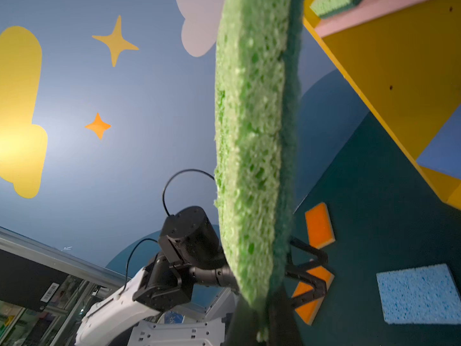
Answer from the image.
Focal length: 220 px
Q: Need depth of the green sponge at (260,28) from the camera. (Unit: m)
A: about 0.058m
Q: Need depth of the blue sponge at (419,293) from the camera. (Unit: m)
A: about 0.371m
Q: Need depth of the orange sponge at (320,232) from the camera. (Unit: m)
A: about 0.602m
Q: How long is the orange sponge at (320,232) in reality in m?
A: about 0.118m
